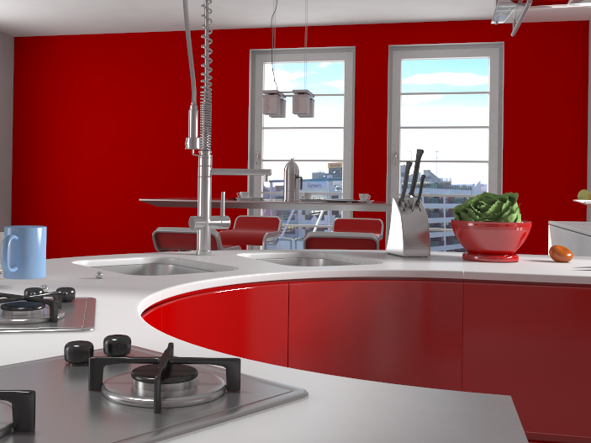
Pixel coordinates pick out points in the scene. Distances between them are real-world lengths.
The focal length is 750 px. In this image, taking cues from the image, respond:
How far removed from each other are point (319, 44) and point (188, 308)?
5624 millimetres

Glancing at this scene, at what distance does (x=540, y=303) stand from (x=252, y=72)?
558cm

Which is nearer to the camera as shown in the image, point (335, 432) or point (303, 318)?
point (335, 432)

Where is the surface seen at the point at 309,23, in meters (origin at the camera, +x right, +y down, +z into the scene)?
(0.13, -1.82, 6.80)

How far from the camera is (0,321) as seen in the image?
1035 mm

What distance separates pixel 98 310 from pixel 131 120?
6280mm

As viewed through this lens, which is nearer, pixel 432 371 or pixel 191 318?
pixel 191 318

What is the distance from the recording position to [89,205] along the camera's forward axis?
7352 millimetres

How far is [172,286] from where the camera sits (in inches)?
59.7

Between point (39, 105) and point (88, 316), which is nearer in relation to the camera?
point (88, 316)

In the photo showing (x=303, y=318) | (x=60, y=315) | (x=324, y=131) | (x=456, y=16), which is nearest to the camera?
(x=60, y=315)

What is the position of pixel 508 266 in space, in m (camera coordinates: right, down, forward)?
(0.58, 0.12, 2.09)

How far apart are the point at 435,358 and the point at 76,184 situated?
6.04 meters

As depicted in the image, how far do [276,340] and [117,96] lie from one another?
19.4ft

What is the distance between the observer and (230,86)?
704 centimetres

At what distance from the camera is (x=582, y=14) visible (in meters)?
2.29

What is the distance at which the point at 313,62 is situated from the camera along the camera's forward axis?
23.0 ft

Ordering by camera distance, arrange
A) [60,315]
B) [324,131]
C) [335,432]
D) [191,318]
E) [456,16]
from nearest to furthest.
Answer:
[335,432]
[60,315]
[191,318]
[456,16]
[324,131]

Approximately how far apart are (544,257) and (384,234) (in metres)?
4.46

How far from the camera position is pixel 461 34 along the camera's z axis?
6.65 m

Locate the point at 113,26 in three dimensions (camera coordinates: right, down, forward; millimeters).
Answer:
(-1733, -1853, 6925)

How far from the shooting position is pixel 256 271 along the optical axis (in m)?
1.83

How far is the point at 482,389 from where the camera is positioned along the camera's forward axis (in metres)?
1.93
